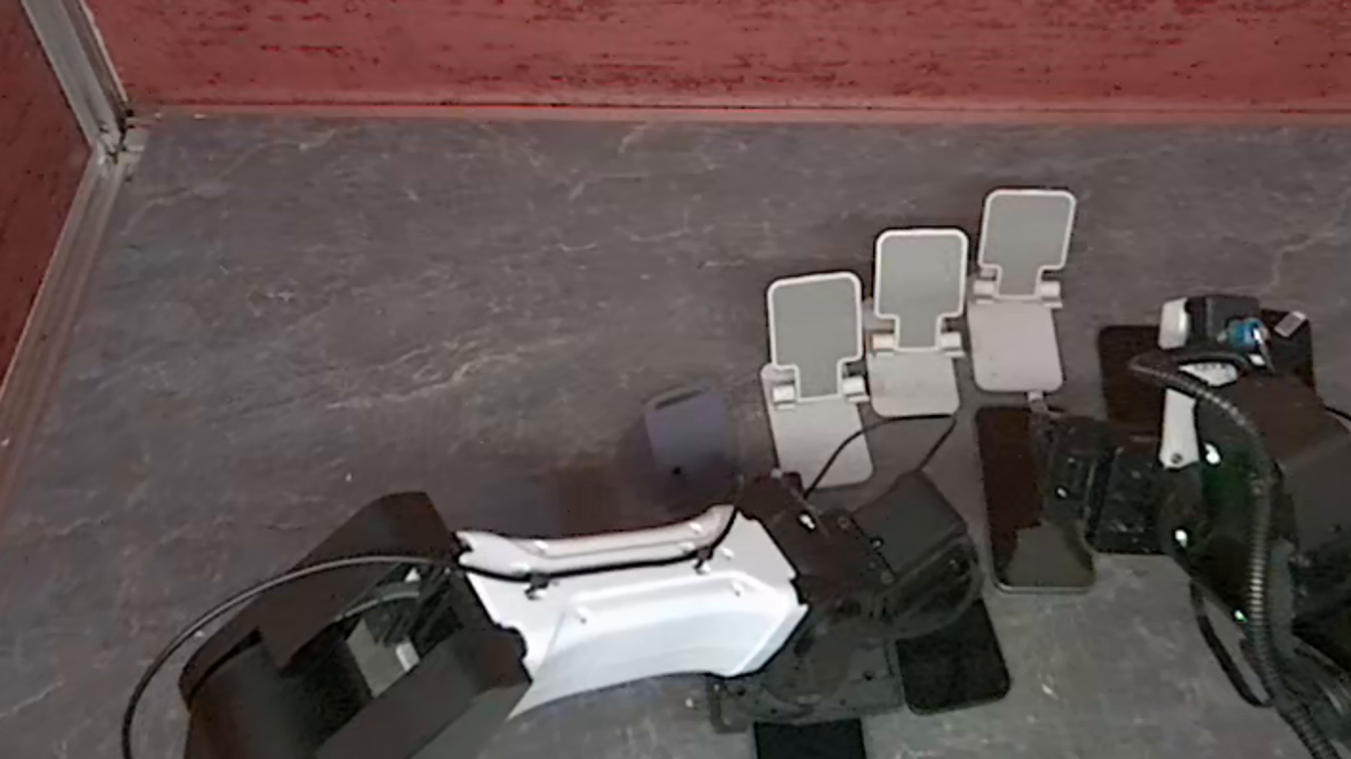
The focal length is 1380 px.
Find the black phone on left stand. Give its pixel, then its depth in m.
(1004, 505), 0.980 m
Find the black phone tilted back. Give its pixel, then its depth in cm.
(939, 679), 89.1 cm
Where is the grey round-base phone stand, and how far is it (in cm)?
(686, 434), 95.5 cm
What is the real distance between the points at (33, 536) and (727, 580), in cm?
61.7
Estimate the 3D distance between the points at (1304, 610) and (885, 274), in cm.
44.5
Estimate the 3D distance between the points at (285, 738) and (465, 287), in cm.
64.0
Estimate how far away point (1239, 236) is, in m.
1.156
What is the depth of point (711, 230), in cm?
115.6
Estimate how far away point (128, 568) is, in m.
0.962
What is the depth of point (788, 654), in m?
0.640
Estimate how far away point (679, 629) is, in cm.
57.9
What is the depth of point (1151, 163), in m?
1.213
